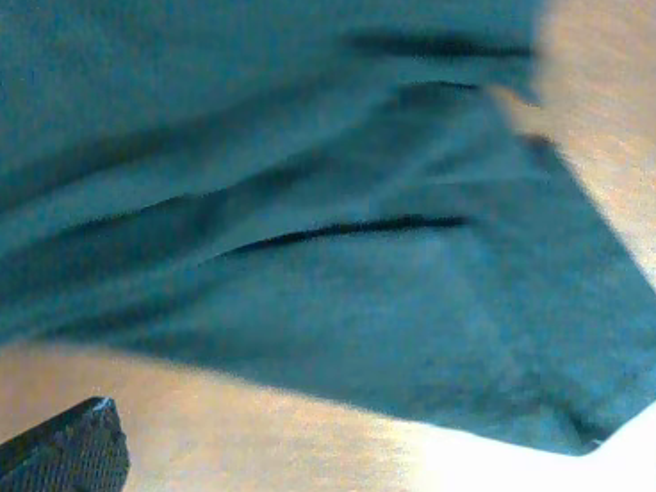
Tell me the along-axis distance from the gripper's tips to the dark cloth near x=186, y=161. [mm]
291mm or so.
The dark cloth near x=186, y=161 left of the gripper?
Yes
